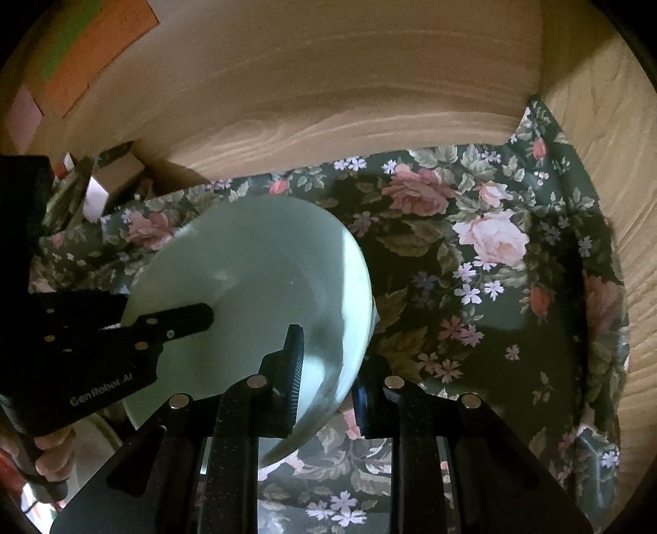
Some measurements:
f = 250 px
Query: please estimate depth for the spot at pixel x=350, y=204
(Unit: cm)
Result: 20.1 centimetres
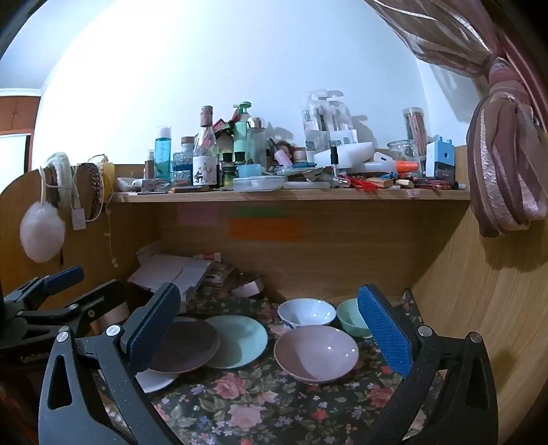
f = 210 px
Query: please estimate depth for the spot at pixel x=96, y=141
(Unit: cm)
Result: 66.7 centimetres
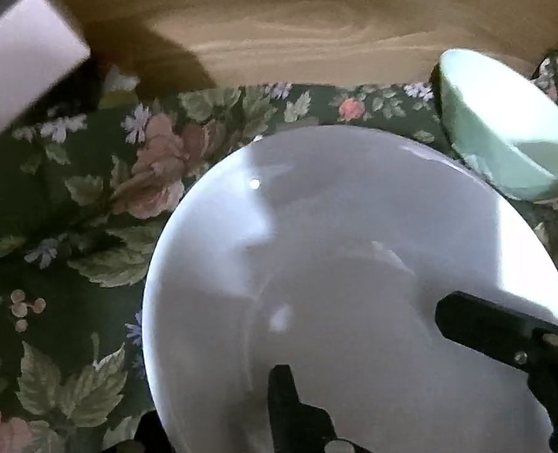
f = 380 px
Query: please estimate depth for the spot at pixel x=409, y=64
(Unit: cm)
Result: 26.7 centimetres
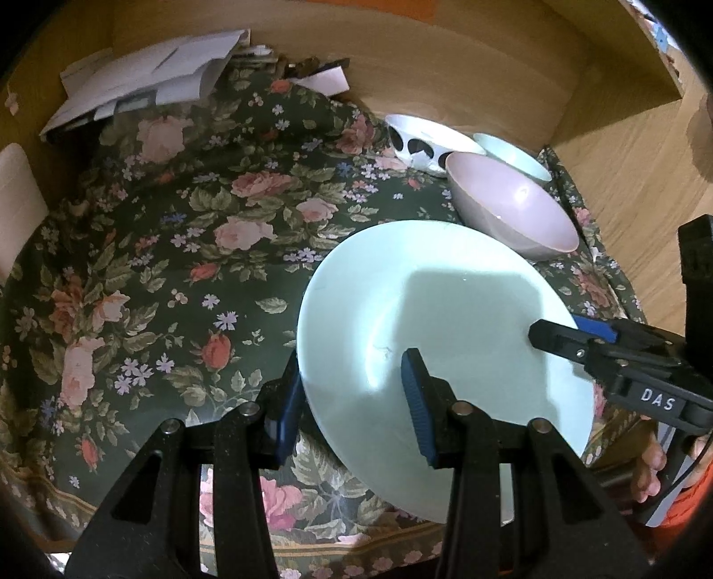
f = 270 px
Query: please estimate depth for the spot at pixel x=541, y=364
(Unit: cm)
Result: 13.8 centimetres
